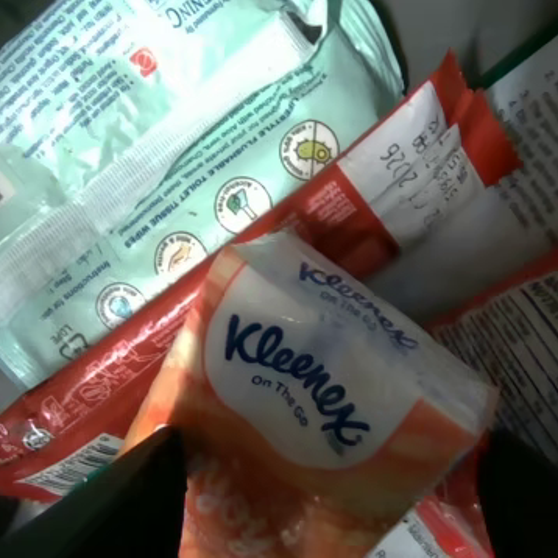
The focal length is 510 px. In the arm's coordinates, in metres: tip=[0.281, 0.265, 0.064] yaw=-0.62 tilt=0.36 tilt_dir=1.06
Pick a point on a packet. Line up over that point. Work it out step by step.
Packet: pixel (329, 410)
Where the gripper would land: (322, 457)
Gap right in the image ≈ 0.002 m
Gap up in the image ≈ 0.013 m
Image right, in the arm's axes = (cos(yaw), sin(yaw)) = (cos(-0.62), sin(-0.62)) = (0.814, -0.581)
Image up, in the arm's axes = (-sin(yaw), cos(yaw)) = (0.581, 0.814)
Move = gap right × image right + gap up × image up = 0.002 × (0.814, -0.581) + 0.013 × (0.581, 0.814) = (0.009, 0.009) m
Target = tip + move = (0.281, 0.265) + (0.009, 0.009) = (0.290, 0.274) m
Distance to move = √(0.009² + 0.009²) = 0.013 m
Already lined up (within 0.02 m)? 0.013 < 0.02, so yes
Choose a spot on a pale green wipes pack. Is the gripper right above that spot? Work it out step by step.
Pale green wipes pack: pixel (28, 190)
Where the gripper would land: (322, 457)
Gap right in the image ≈ -0.069 m
Gap up in the image ≈ 0.050 m
Image right, in the arm's axes = (cos(yaw), sin(yaw)) = (cos(-0.62), sin(-0.62)) = (0.814, -0.581)
Image up, in the arm's axes = (-sin(yaw), cos(yaw)) = (0.581, 0.814)
Move = gap right × image right + gap up × image up = -0.069 × (0.814, -0.581) + 0.050 × (0.581, 0.814) = (-0.027, 0.081) m
Target = tip + move = (0.281, 0.265) + (-0.027, 0.081) = (0.254, 0.346) m
Distance to move = √((-0.027)² + 0.081²) = 0.085 m
Lined up (within 0.02 m)? 0.085 ≥ 0.02, so no
